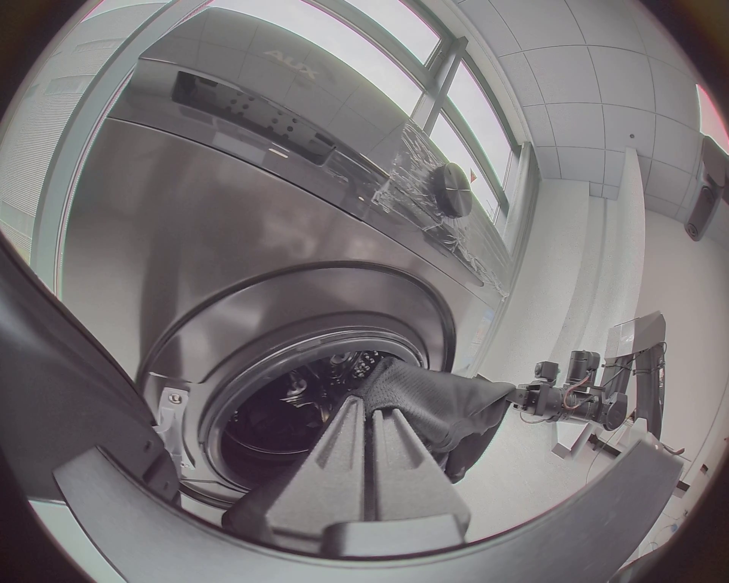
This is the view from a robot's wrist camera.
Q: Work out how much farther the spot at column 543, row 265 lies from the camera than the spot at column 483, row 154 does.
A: 0.386 metres
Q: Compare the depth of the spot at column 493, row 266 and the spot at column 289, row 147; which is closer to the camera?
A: the spot at column 289, row 147
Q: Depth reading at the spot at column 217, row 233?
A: 0.100 metres
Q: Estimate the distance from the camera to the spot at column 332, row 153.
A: 0.116 metres
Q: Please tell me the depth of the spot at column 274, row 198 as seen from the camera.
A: 0.111 metres
